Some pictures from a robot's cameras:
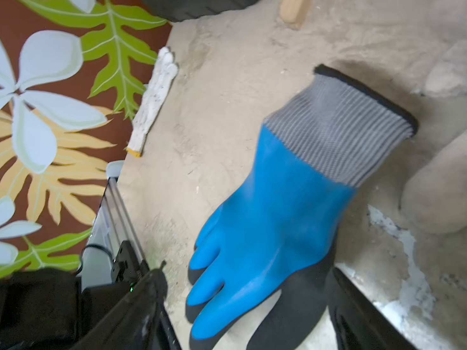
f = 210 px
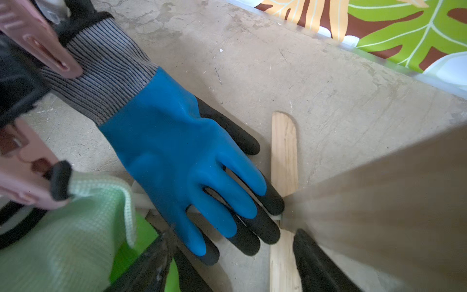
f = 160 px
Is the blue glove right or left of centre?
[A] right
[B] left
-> B
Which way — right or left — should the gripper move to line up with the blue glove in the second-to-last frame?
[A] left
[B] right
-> B
